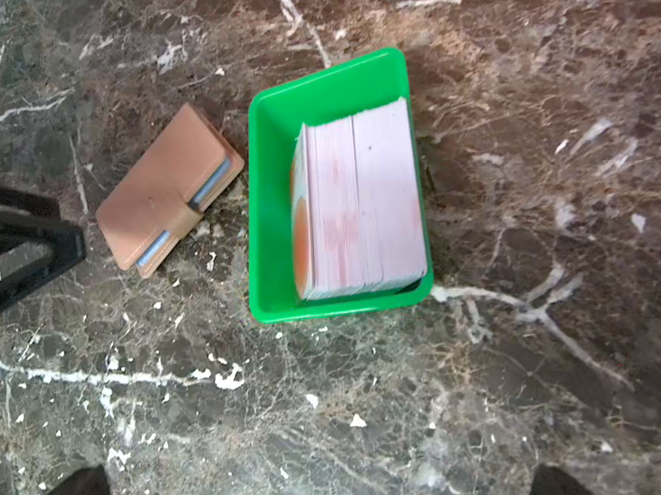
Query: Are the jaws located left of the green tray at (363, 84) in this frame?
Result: yes
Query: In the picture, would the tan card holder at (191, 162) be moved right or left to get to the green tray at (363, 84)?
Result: right
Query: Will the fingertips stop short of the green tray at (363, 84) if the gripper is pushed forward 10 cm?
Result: yes
